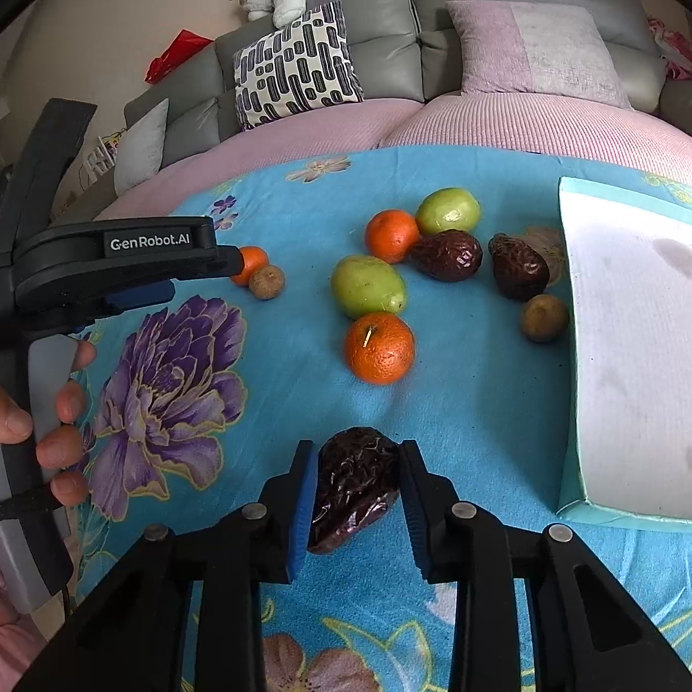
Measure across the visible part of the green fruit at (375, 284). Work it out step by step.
Physical size ≈ 4.1 cm
Edges: (332, 289), (403, 281)
Apparent size = √((403 − 332)² + (289 − 281)²) = 71 px
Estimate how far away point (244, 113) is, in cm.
70.1
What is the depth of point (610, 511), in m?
0.07
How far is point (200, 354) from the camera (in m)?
0.21
